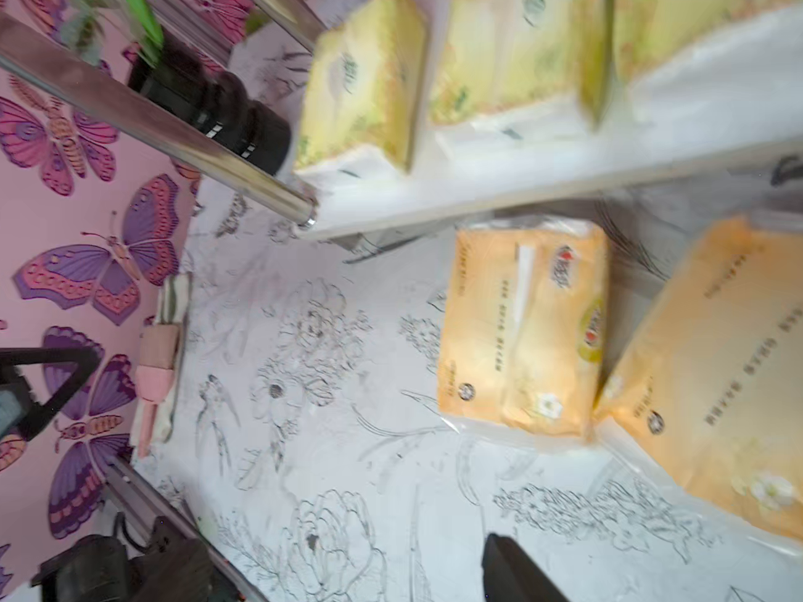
Euclidean distance, fingertips → the pale yellow-green tissue pack located at x=366, y=66 in inches? 12.4
